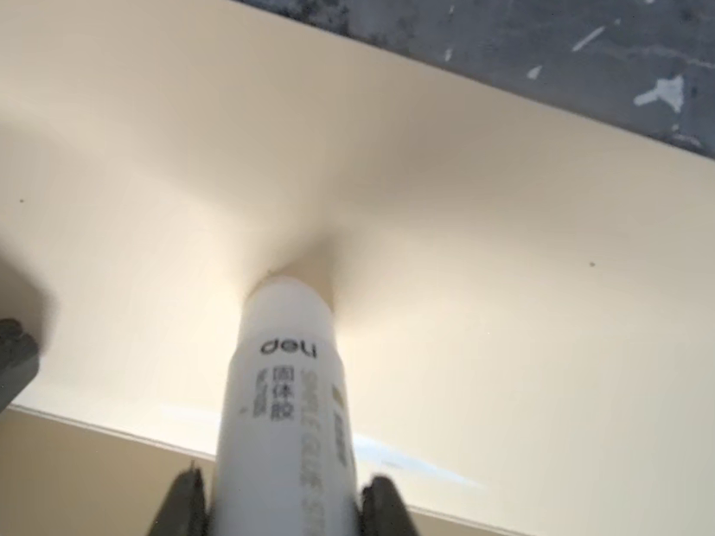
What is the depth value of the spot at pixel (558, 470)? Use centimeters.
18 cm.
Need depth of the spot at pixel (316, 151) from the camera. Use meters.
0.13 m.
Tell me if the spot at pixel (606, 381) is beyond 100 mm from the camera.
Yes.
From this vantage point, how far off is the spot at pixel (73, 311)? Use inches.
6 in.
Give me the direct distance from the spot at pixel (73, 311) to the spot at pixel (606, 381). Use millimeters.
139 mm.
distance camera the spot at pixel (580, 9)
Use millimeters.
127 mm.
